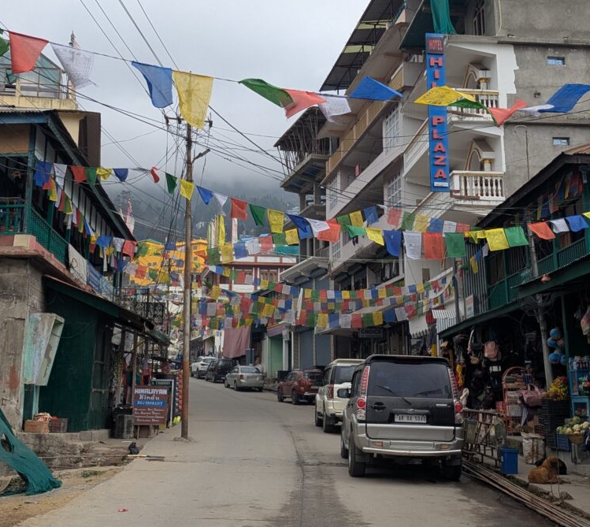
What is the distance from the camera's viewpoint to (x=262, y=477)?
13304 millimetres

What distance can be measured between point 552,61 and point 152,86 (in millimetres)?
20233

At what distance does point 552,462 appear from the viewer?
13038 mm

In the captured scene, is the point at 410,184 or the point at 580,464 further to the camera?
the point at 410,184

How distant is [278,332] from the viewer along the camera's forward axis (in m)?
61.5

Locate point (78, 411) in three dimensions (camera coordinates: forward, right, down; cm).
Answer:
(1893, -530, 362)

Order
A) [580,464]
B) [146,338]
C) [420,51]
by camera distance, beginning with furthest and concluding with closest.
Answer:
1. [420,51]
2. [146,338]
3. [580,464]

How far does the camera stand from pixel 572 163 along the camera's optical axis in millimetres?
17429

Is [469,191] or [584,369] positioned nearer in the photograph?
[584,369]

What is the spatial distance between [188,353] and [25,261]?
6.65 meters

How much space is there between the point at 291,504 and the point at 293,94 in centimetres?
675

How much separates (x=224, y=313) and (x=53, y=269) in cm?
1742

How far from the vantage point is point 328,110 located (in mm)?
13857

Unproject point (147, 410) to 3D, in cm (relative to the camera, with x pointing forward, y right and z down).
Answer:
(2085, -397, 394)

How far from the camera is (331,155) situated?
151ft

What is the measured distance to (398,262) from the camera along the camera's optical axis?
35.4m

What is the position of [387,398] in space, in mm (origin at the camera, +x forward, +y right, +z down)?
(12988, 1566, 2263)

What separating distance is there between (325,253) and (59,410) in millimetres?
32527

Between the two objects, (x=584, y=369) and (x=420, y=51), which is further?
(x=420, y=51)

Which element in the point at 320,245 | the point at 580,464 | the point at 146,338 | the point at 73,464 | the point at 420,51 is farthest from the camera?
the point at 320,245

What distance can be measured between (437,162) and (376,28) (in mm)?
16844

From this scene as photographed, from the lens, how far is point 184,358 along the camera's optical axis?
21119 millimetres

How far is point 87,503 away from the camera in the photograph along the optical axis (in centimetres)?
1046
